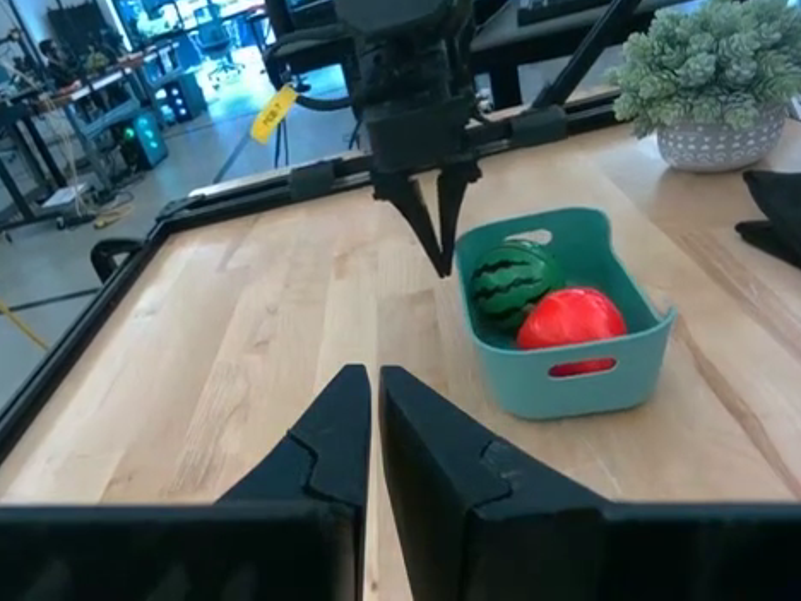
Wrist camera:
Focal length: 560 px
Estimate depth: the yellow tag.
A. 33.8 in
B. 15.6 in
B.
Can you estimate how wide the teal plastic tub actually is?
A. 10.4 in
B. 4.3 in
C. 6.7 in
B.
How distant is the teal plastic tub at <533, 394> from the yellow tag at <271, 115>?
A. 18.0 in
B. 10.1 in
B.
